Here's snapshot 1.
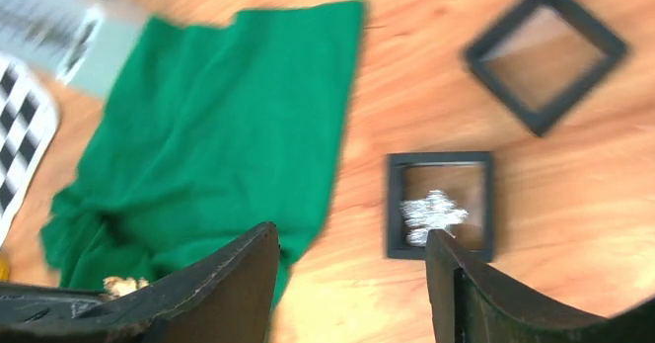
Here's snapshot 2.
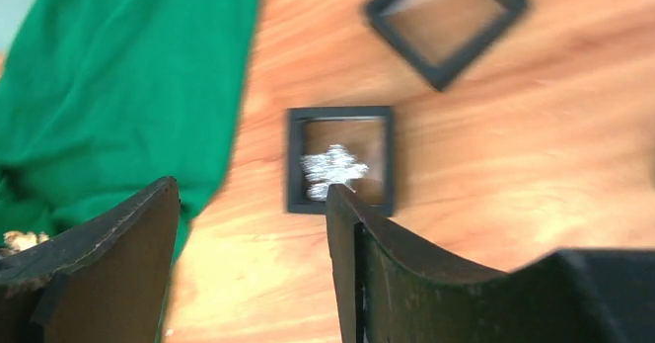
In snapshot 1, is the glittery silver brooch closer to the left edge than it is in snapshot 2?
no
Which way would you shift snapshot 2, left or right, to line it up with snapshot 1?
right
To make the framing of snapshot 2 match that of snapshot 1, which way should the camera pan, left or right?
left
